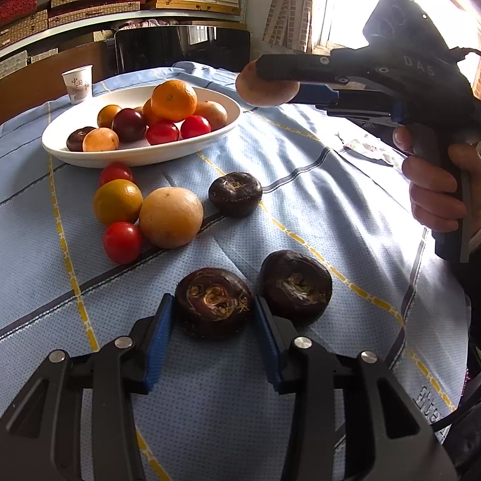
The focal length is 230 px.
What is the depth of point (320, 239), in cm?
16.7
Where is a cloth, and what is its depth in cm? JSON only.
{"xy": [212, 420], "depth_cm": 8.7}
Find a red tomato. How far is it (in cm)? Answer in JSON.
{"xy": [122, 238], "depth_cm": 13.2}
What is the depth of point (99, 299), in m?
0.128
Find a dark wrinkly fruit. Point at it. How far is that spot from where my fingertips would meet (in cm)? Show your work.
Where the fingertips would meet: at (212, 303), depth ~ 13.1 cm
Dark wrinkly fruit: at (212, 299), depth ~ 11.1 cm
Forward = object depth - fingertip depth = 11.1 - 13.1 = -2.0 cm
Right of the fingertips ~ 0.0 cm
Down from the fingertips ~ -0.7 cm
Distance = sqrt(forward**2 + right**2 + down**2) = sqrt((-2.0)**2 + 0.0**2 + (-0.7)**2) = 2.1 cm
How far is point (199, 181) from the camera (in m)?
0.203
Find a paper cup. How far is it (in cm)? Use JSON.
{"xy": [78, 79], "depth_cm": 32.8}
